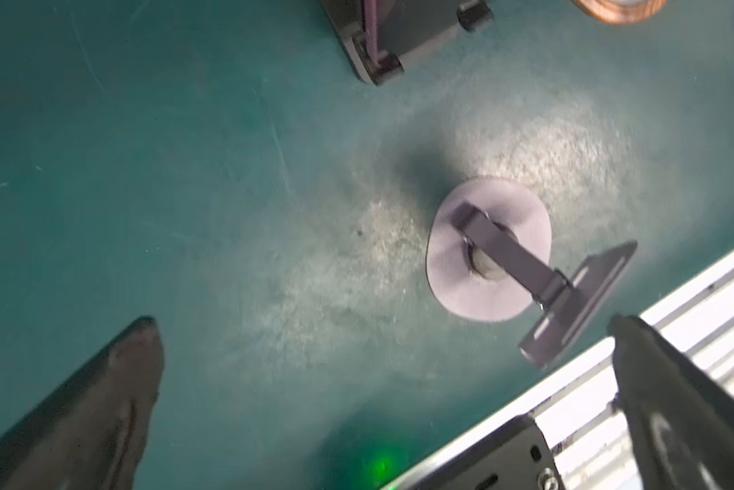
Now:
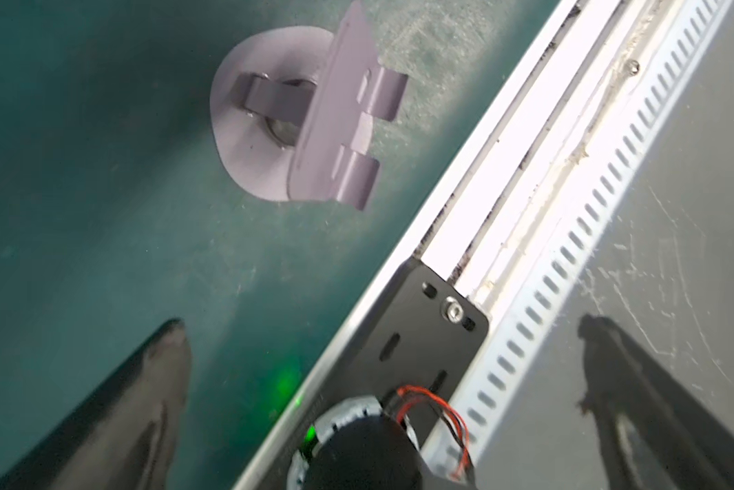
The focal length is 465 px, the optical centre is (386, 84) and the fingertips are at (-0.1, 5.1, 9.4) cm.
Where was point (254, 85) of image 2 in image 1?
[476, 217]
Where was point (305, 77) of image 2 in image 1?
[508, 225]
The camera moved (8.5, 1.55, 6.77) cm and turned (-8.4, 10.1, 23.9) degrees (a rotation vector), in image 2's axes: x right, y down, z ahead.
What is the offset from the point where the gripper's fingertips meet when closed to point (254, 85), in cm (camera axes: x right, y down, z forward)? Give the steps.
Match in image 1: (476, 217)
Lens distortion: small
Corrected for the turn = (476, 217) rotated by (8.4, -10.1, -23.9) degrees = (424, 116)
Disparity in x = 424 - 254 = 170 px
Pixels from centre = 424 - 386 = 38 px
Depth = (focal length * move right - pixels from centre * move ahead) / disparity = (465 * 8.5 - 38 * 6.77) / 170 = (3952.5 - 257.26) / 170 = 3695.24 / 170 = 21.7 cm
Right of the camera = (x - centre x) * depth / focal length = (254 - 386) * 21.7 / 465 = -6.2 cm
Down from the camera = (y - centre y) * depth / focal length = (85 - 84) * 21.7 / 465 = 0.0 cm
Offset = (right, down, depth) - fingertips = (-6.2, 0.0, 21.7) - (-0.1, 5.1, 9.4) = (-6.1, -5.1, 12.3) cm
Would closing now pinch that exact spot? no
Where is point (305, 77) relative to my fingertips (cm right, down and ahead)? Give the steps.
Match in image 1: (508, 225)
Lens distortion: small
Corrected for the turn = (508, 225) rotated by (8.4, -10.1, -23.9) degrees = (453, 110)
Disparity in x = 453 - 305 = 148 px
Pixels from centre = 453 - 386 = 67 px
Depth = (focal length * move right - pixels from centre * move ahead) / disparity = (465 * 8.5 - 67 * 6.77) / 148 = (3952.5 - 453.59) / 148 = 3498.91 / 148 = 23.6 cm
Right of the camera = (x - centre x) * depth / focal length = (305 - 386) * 23.6 / 465 = -4.1 cm
Down from the camera = (y - centre y) * depth / focal length = (77 - 84) * 23.6 / 465 = -0.4 cm
Offset = (right, down, depth) - fingertips = (-4.1, -0.4, 23.6) - (-0.1, 5.1, 9.4) = (-4.0, -5.5, 14.2) cm
Would closing now pinch that exact spot? no
